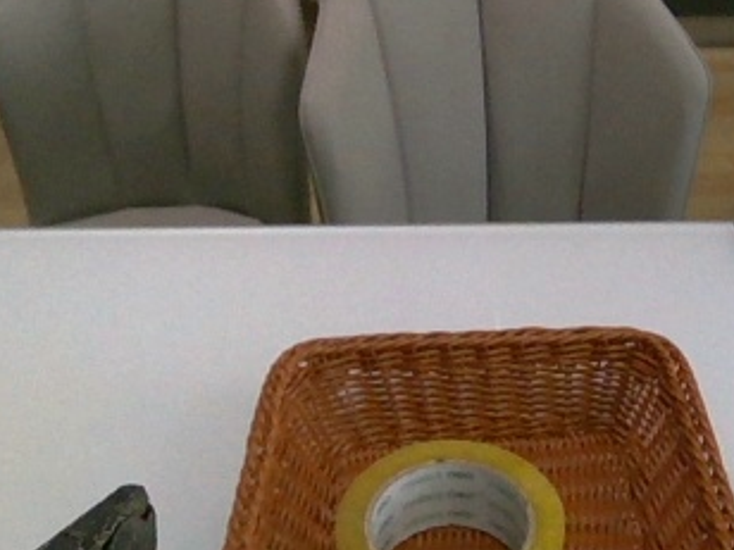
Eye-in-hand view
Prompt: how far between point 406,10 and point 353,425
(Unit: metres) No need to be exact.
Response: 0.61

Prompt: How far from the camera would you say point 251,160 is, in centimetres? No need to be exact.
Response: 142

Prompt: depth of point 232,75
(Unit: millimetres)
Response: 1389

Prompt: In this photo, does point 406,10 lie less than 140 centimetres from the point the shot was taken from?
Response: yes

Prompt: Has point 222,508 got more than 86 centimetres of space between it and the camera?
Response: no

